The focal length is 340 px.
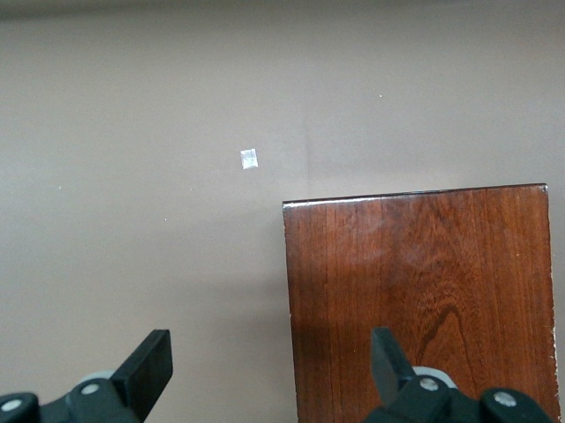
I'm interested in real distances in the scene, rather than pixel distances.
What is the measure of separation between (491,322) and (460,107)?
0.35 meters

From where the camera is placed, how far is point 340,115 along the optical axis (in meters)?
0.54

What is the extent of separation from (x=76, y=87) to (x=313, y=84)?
0.39 metres

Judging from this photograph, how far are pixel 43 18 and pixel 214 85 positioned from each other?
0.998 ft

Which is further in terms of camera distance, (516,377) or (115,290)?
(115,290)

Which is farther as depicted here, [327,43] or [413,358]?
[327,43]

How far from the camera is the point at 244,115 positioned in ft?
1.80

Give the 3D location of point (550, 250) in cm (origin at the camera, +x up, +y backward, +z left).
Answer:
(-3.4, -32.9, -25.8)

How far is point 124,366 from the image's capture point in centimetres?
12.2

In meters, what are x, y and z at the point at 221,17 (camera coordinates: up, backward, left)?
(0.320, -0.547, 0.103)

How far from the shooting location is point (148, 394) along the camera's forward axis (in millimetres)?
130

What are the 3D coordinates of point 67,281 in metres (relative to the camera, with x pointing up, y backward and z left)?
(-0.111, -0.565, 0.363)

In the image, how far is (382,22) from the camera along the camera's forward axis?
0.54m

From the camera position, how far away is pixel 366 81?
0.54 meters

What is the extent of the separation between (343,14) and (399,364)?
56.5cm

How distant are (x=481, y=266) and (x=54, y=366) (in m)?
0.66

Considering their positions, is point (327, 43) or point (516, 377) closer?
point (516, 377)

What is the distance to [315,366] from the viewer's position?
339mm

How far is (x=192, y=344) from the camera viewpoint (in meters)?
0.56

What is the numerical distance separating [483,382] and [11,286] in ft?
2.29

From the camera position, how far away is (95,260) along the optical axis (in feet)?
1.85
